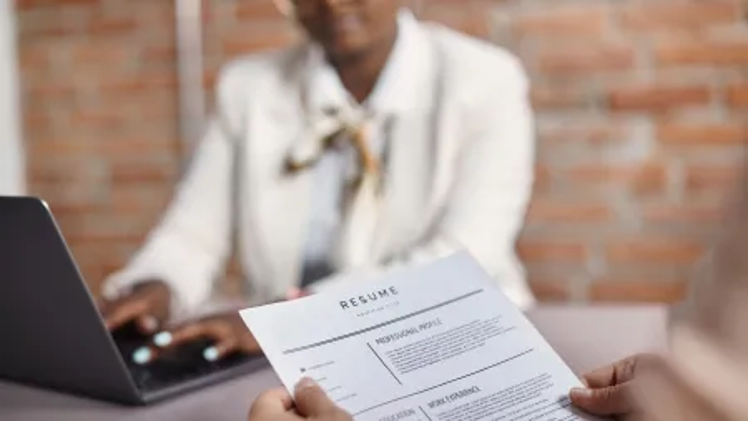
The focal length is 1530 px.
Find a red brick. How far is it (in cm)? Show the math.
Pixel: (657, 99)
Edge pixels: (609, 100), (710, 95)
Size in pixels = √((710 − 609)² + (100 − 95)²) = 101 px
True size ≈ 21.0 cm
Distance = focal length × true size / size in pixels = 1530 × 21.0 / 101 = 318.1 cm
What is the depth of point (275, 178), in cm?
278.7
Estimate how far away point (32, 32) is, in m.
3.690
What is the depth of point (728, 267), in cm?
146.4
